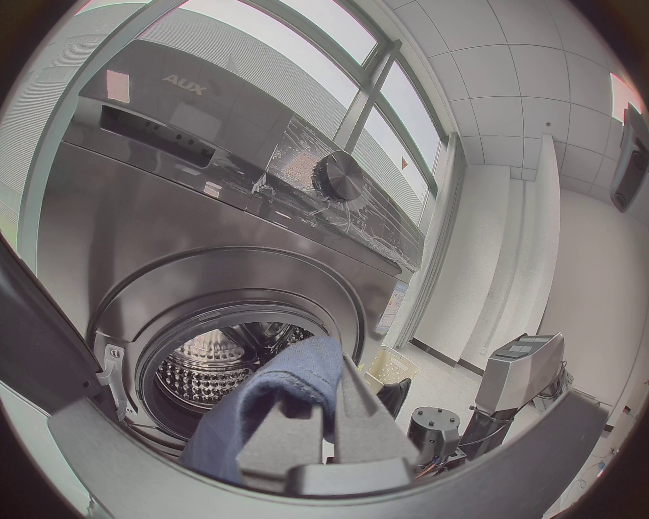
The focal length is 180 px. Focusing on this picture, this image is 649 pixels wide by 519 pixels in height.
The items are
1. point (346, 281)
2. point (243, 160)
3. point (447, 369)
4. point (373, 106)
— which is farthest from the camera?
point (447, 369)

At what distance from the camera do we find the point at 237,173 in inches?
5.25

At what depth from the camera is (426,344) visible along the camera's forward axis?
2.00 meters

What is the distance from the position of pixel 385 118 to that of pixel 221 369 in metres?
1.85

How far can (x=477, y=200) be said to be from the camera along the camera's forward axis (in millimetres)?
1899

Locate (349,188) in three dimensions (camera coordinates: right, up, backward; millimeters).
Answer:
(28, 79, -191)

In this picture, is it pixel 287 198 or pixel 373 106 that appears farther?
pixel 373 106

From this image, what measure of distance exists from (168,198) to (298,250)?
13.5 centimetres

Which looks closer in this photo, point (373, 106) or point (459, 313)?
point (373, 106)

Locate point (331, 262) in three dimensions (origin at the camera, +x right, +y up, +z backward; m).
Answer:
(0.009, -0.005, -0.224)

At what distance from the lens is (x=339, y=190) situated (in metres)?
0.18

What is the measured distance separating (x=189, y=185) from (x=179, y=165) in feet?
0.06

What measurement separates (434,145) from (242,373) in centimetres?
282.6

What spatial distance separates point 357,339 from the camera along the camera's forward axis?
32.2 cm

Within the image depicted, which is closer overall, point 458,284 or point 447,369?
point 447,369

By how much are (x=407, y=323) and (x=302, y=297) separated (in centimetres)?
200.9

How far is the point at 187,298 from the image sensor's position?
14.3 cm

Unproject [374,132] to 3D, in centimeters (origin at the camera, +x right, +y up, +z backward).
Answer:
(38.3, 97.0, -114.7)

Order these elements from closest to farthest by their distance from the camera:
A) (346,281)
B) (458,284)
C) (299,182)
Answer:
(299,182)
(346,281)
(458,284)

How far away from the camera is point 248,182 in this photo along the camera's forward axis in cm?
14.1

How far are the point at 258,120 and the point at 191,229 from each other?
115mm

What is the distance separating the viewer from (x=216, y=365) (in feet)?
1.44

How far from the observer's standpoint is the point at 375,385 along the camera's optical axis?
0.55 metres
